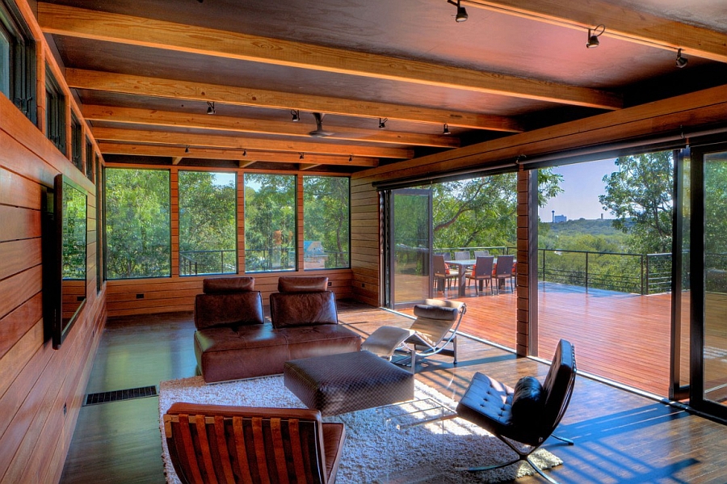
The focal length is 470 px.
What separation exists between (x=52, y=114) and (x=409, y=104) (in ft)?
10.3

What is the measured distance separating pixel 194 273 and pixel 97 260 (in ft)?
9.51

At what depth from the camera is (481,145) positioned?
6.12m

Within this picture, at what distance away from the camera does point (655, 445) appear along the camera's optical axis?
3.16m

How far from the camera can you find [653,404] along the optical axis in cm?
387

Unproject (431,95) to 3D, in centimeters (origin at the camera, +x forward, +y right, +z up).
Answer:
(451, 65, 139)

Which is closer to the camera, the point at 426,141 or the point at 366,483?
the point at 366,483

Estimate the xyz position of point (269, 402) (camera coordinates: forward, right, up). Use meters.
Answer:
(3.91, -0.78, -1.33)

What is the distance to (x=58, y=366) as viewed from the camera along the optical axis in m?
2.71

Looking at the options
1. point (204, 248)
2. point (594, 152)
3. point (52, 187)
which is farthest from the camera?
point (204, 248)

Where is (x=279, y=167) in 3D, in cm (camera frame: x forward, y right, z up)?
(920, -163, 145)

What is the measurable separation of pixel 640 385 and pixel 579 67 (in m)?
2.87

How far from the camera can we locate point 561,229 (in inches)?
449

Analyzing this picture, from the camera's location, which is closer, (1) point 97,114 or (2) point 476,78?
(2) point 476,78

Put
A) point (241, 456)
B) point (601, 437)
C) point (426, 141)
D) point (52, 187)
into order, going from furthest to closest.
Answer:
point (426, 141) > point (601, 437) > point (52, 187) > point (241, 456)

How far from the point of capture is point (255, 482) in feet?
6.51

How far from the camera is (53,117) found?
10.5ft

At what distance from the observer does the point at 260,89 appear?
13.8 ft

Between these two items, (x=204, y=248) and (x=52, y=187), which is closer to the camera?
(x=52, y=187)

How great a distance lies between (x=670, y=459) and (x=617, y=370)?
1.89 metres

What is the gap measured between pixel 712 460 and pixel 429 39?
3.18 metres

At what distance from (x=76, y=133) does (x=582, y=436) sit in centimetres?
485

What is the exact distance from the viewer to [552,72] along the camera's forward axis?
3742 millimetres
